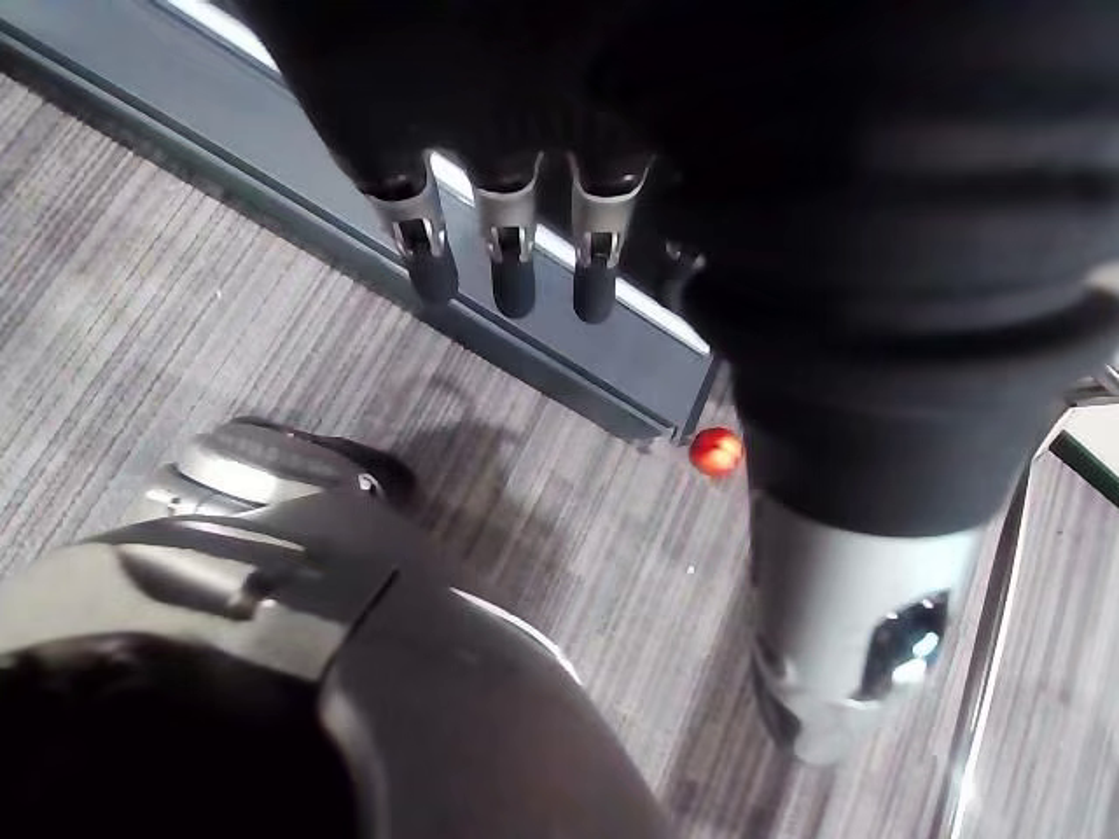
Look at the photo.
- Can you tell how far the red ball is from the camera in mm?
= 616
